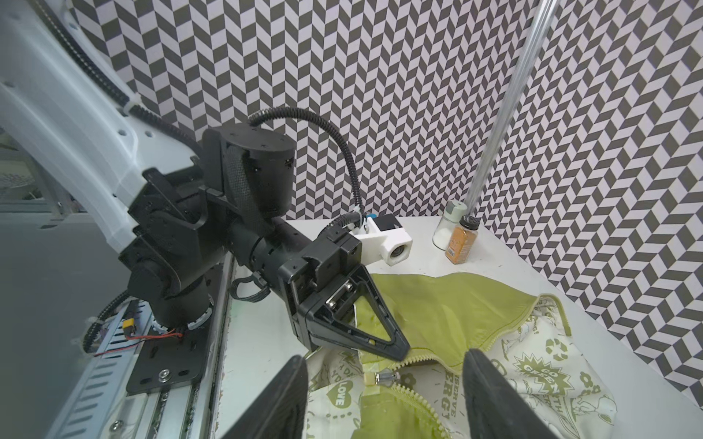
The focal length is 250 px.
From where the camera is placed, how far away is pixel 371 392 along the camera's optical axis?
0.178 m

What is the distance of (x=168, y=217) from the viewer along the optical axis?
216mm

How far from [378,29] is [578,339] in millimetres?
711

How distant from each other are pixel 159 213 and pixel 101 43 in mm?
416

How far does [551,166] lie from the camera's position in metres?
0.610

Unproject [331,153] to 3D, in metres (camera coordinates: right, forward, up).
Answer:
(-0.097, 0.620, 0.172)

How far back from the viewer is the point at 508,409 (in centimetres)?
6.4

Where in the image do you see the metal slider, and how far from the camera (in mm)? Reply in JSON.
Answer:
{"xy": [386, 378], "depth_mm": 184}

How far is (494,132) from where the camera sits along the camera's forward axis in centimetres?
74.4

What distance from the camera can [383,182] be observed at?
713mm

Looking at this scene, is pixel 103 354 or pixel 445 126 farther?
pixel 445 126

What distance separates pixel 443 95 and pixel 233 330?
0.674 metres

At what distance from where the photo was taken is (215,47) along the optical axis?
451mm

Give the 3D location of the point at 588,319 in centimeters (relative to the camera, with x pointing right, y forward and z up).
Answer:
(46.6, 52.4, -18.8)

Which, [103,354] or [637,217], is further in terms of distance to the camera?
[637,217]

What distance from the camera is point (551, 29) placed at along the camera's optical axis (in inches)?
23.96

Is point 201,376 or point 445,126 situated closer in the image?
point 201,376

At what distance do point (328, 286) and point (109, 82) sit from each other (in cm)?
25.2
